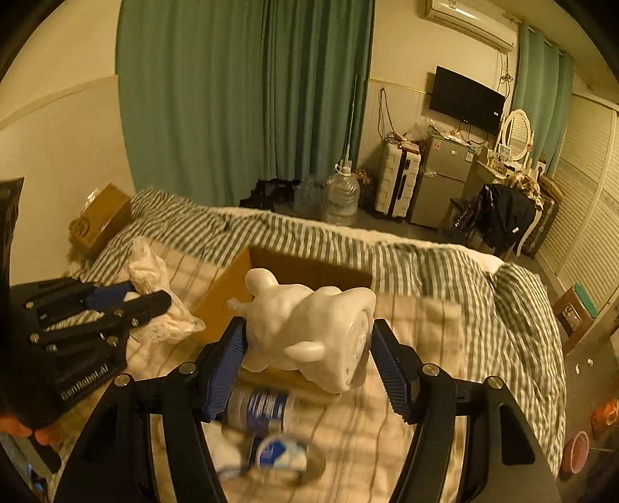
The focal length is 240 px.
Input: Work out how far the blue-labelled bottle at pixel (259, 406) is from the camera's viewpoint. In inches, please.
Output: 10.1 in.
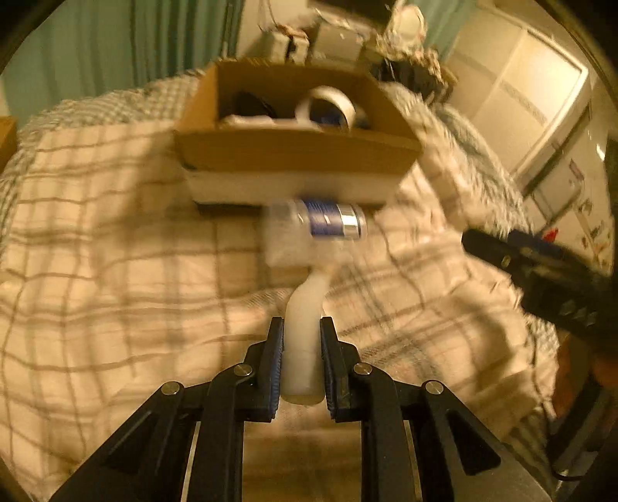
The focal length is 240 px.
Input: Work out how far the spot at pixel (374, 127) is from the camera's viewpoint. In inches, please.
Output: 10.2 in.
